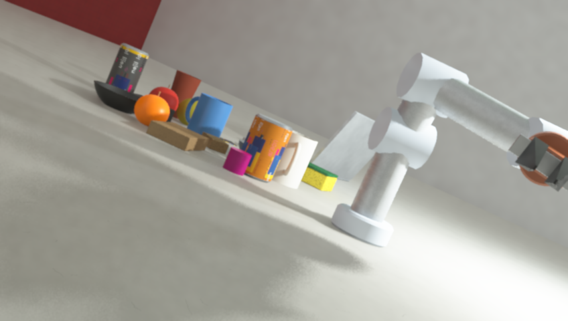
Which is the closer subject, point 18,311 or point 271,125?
point 18,311

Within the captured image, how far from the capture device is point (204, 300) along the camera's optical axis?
0.439 metres

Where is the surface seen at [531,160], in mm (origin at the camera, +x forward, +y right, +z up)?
(636, 257, 0)

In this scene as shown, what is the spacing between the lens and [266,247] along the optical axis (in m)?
0.663

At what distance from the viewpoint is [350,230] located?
0.951m

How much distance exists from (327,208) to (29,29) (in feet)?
5.843

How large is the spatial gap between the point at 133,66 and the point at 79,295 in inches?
42.39

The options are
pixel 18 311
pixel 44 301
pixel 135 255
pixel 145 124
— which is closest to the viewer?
pixel 18 311

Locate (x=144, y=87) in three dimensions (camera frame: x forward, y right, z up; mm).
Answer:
(2014, -458, 239)

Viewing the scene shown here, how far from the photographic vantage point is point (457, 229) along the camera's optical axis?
1.890 metres

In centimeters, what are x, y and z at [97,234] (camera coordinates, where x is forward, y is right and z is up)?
(47.7, -14.5, -5.8)

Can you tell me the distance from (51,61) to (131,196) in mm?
1082

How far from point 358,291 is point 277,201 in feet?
1.139

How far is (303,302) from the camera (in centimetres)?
53.2

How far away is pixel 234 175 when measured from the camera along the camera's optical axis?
1047mm

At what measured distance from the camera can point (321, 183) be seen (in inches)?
53.21

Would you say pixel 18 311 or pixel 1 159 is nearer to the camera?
pixel 18 311

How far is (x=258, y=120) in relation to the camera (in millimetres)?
1099

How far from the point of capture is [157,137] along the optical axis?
42.48 inches

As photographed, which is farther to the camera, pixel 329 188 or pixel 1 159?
pixel 329 188

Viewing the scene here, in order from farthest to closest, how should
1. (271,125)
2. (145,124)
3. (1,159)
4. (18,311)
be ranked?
(145,124) > (271,125) > (1,159) > (18,311)

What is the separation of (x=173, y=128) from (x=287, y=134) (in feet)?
0.669

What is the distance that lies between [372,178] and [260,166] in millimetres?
223
